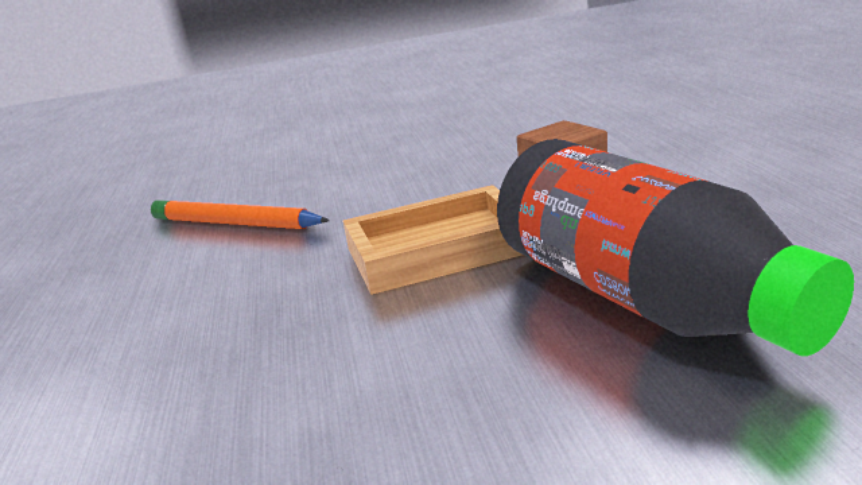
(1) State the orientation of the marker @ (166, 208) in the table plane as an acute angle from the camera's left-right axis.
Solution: 24°.
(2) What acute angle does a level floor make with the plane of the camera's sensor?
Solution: 65°.
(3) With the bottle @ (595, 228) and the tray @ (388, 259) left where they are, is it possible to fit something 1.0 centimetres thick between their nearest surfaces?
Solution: No.
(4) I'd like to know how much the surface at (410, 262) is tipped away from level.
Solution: 90°.
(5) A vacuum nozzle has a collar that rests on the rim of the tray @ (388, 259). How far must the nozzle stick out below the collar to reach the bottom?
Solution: 0.9 centimetres.
